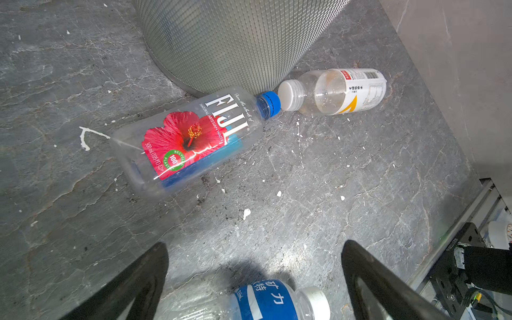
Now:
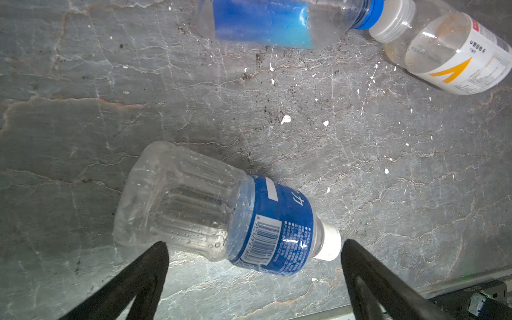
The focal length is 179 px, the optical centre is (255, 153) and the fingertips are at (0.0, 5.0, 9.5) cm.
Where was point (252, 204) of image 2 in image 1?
out of view
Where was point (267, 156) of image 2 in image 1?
[244, 254]
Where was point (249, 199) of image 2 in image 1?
out of view
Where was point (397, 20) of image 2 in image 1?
[294, 96]
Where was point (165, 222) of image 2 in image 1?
out of view
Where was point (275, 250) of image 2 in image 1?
out of view
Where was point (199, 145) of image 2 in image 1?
[184, 286]
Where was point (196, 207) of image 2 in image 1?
out of view
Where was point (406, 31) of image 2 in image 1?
[305, 97]
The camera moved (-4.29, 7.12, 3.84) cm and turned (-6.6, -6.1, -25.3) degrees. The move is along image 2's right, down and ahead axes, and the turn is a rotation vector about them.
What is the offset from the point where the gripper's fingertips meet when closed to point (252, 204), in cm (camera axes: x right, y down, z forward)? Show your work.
Same point in image 1: out of view, so can't triangulate
Depth ≈ 11.3 cm
Right of the camera ≈ -0.2 cm
Down from the camera ≈ 3.0 cm
Offset = (right, down, depth) - fingertips = (-0.2, 3.0, 11.3) - (0.0, 5.0, 9.5) = (-0.2, -2.0, 1.8) cm
Would closing now pinch that exact spot? no
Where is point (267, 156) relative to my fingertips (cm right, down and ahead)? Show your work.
Same point in image 1: (244, 254)
Lens distortion: small, but non-square pixels can throw off triangulation
Depth ≈ 18.0 cm
Right of the camera = (x - centre x) * depth / focal length = (267 - 255) * 18.0 / 179 = 1.2 cm
Down from the camera = (y - centre y) * depth / focal length = (156 - 153) * 18.0 / 179 = 0.3 cm
Offset = (right, down, depth) - fingertips = (1.2, 0.3, 18.0) - (0.0, 5.0, 9.5) = (1.2, -4.7, 8.5) cm
Would closing now pinch that exact spot? no
